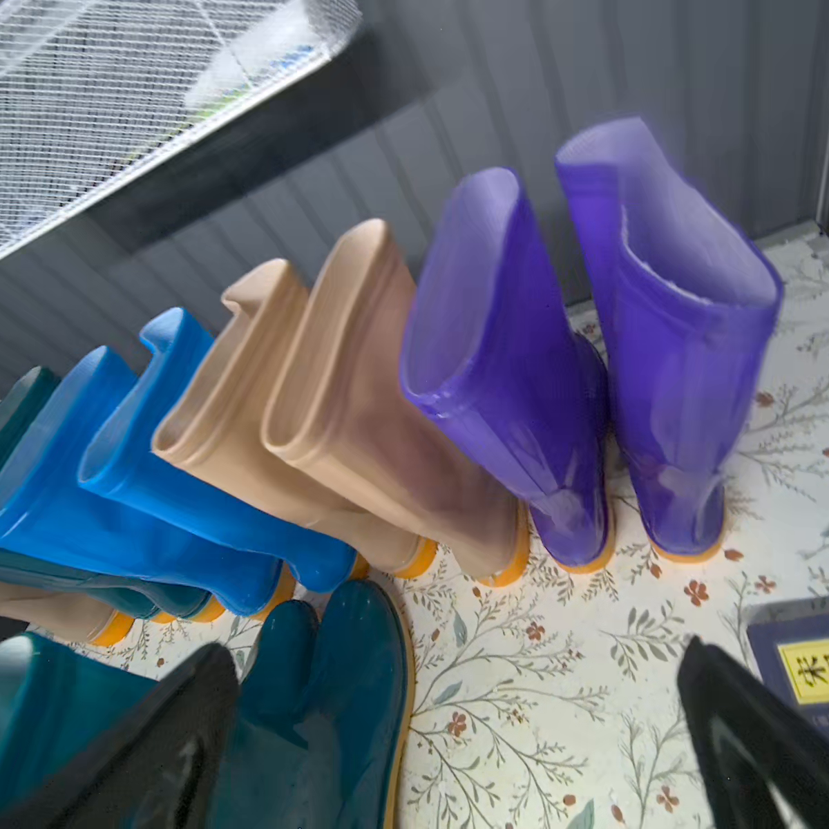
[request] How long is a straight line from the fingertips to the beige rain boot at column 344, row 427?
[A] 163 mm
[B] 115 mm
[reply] A
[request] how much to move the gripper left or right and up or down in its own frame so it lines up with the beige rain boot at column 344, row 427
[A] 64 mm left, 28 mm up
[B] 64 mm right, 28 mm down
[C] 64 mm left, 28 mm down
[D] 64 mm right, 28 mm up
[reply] C
